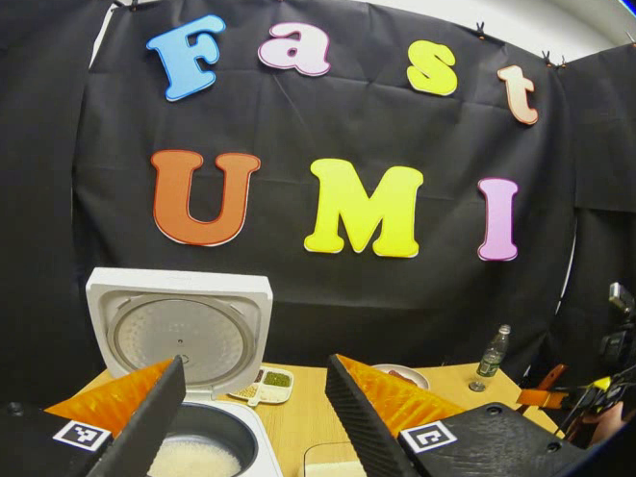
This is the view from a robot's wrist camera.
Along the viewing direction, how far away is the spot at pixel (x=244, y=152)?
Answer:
Approx. 0.794 meters
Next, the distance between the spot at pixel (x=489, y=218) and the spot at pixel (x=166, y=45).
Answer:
Approx. 1.167 meters
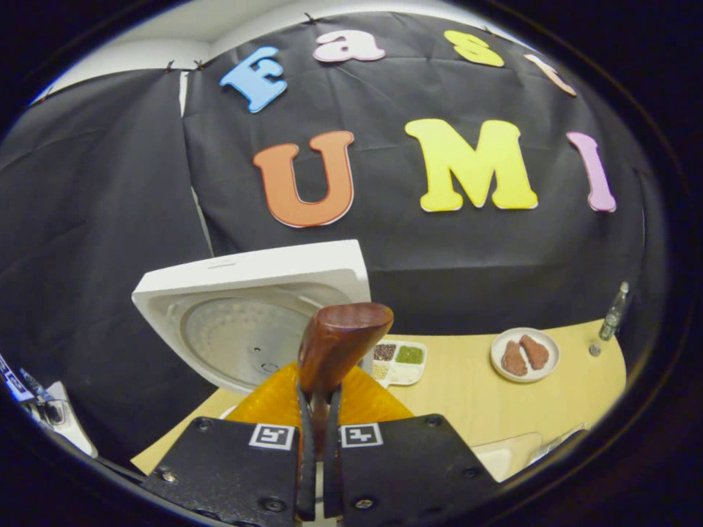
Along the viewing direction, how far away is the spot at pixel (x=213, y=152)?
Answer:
Approx. 0.569 meters
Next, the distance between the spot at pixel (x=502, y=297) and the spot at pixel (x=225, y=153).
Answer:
Approx. 0.975 meters
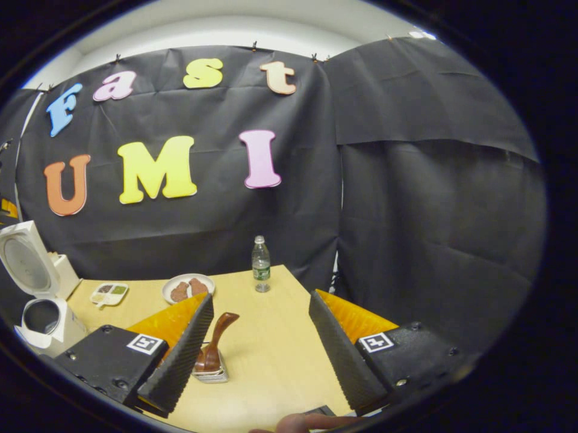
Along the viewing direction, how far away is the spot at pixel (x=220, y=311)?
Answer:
Approx. 0.500 meters
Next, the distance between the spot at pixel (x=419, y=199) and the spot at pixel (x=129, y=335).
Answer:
Approx. 0.876 meters
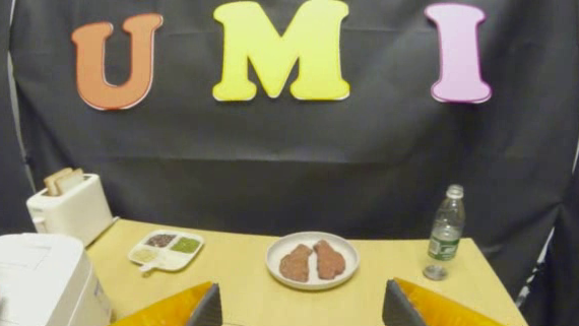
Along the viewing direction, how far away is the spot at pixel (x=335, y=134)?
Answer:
Approx. 0.821 meters
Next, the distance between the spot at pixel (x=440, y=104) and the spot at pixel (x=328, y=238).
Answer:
Approx. 0.477 meters
